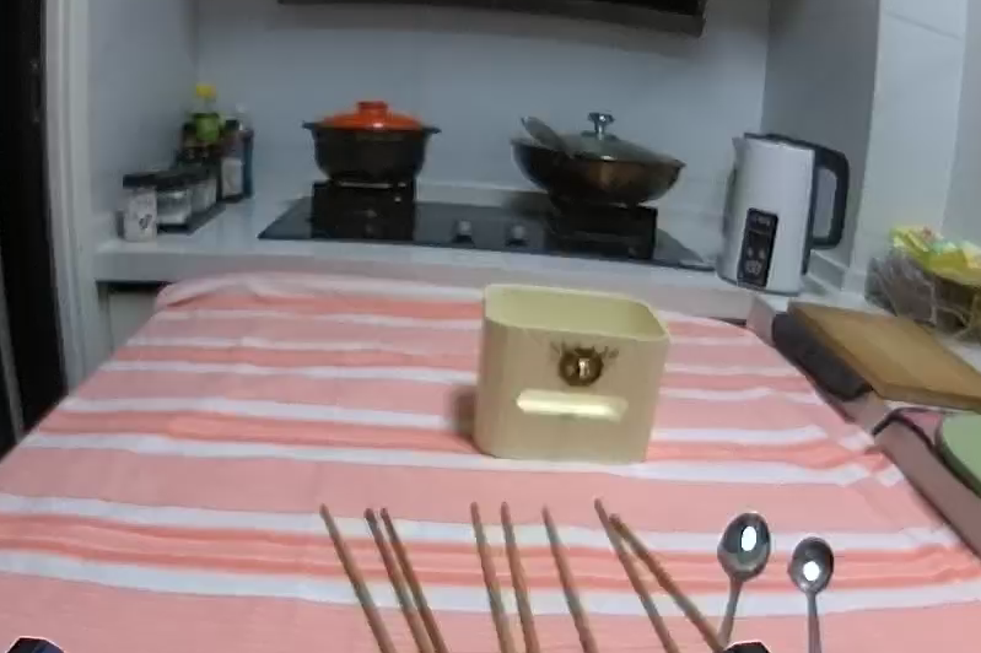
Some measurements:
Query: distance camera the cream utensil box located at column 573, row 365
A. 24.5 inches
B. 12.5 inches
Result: A. 24.5 inches
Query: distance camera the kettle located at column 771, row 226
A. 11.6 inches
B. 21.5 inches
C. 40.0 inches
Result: C. 40.0 inches
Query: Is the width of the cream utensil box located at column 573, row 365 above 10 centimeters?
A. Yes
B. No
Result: A. Yes
